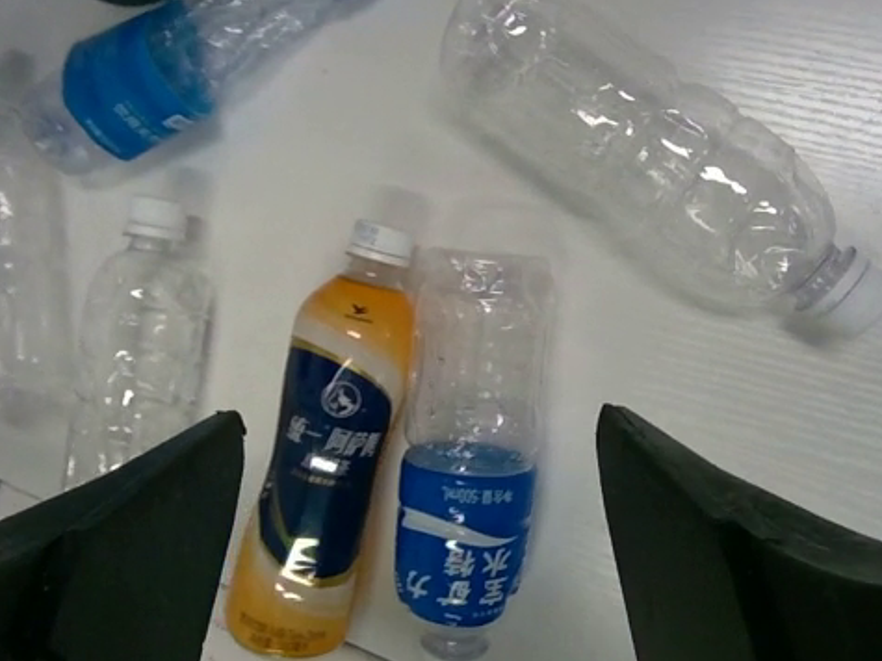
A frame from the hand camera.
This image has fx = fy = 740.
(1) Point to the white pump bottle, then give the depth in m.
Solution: Not found.
(2) If the gripper moves 0.17 meters in the direction it points, is it still short of the blue-labelled bottle near <470, 472>, or not?
Solution: No.
(3) Determine the left-right offset of the orange bottle near <322, 472> from the fingertips.
Solution: Left by 0.052 meters.
